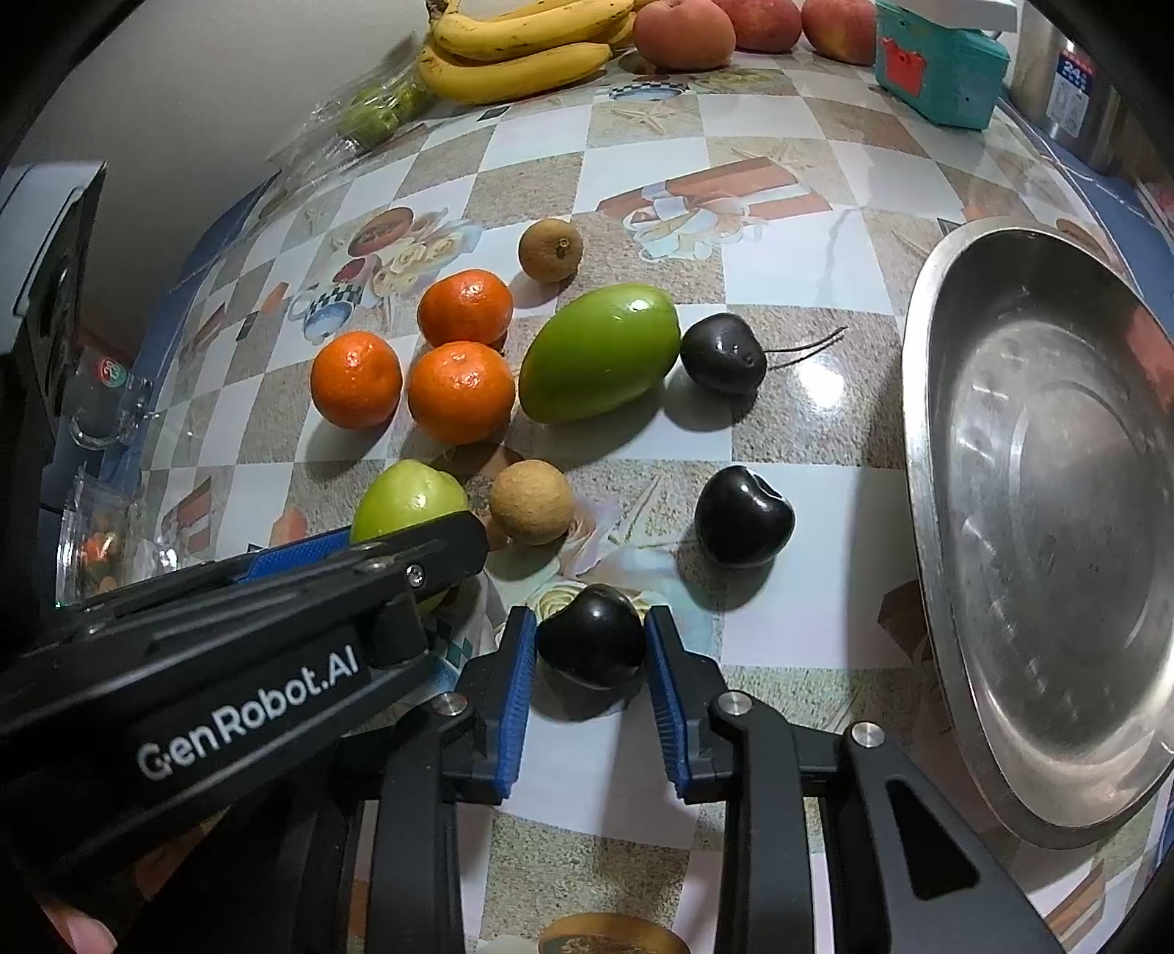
Give your best guess for how wide the small dark cherry-like fruit at <591, 646> is. Give it in meters.
0.026
how far between the wide steel bowl at <946, 456> and the small dark cherry-like fruit at <591, 646>
Give it in meters.
0.127
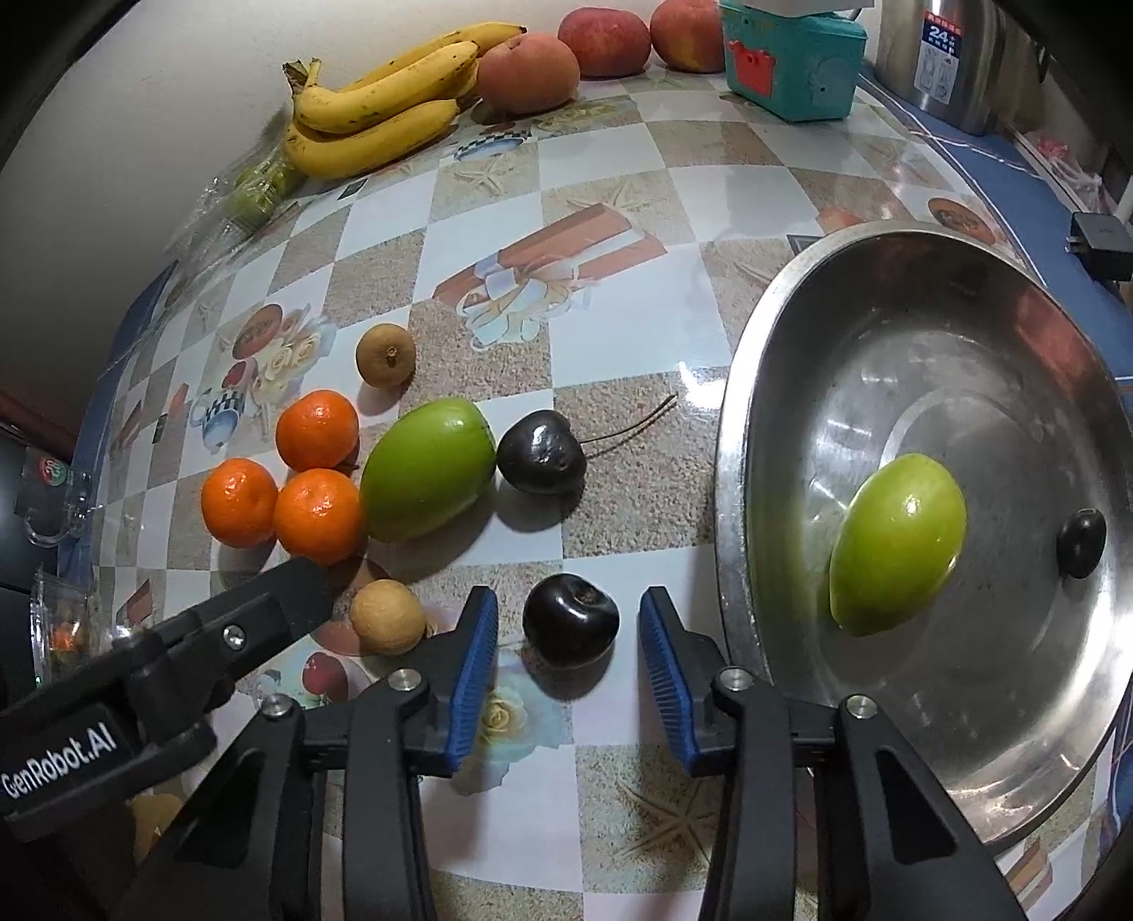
Give your best guess for how wide the glossy round dark cherry at <570, 618> is. Give it in meters.
0.028
